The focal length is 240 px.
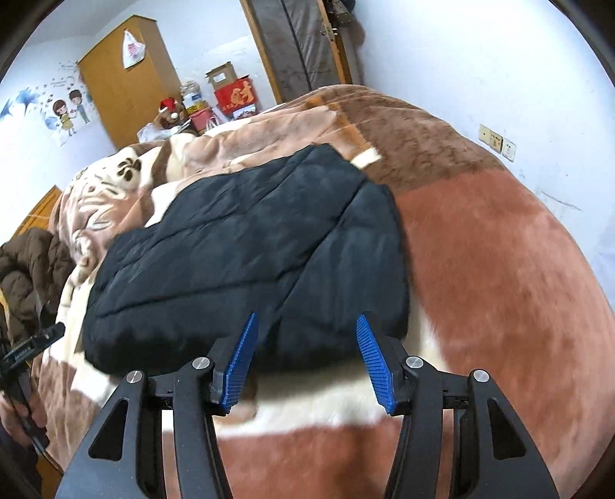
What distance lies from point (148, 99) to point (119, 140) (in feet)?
1.841

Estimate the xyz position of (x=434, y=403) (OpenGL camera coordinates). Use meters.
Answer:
(0.038, -0.044, -0.053)

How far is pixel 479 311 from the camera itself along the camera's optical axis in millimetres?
177

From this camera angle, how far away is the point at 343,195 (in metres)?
0.226

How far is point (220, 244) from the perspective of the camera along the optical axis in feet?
0.675

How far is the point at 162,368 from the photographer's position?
0.635 ft

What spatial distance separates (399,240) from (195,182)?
0.929ft

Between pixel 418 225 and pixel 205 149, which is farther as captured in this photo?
pixel 205 149

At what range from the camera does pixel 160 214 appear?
0.571 m

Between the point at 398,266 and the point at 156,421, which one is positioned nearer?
the point at 156,421

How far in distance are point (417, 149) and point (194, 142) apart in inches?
28.13

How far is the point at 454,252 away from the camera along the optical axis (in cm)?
21.7

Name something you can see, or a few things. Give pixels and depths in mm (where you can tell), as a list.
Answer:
- black quilted jacket (250, 269): 193 mm
- brown padded coat (31, 269)
- wooden wardrobe (127, 77)
- white wall (500, 77)

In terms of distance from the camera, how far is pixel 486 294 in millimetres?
180

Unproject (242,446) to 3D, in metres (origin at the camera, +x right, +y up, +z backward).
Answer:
(-0.069, -0.204, -0.185)

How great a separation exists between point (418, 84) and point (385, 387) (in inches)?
72.02

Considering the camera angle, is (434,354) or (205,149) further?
(205,149)

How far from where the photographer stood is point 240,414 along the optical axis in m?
0.214
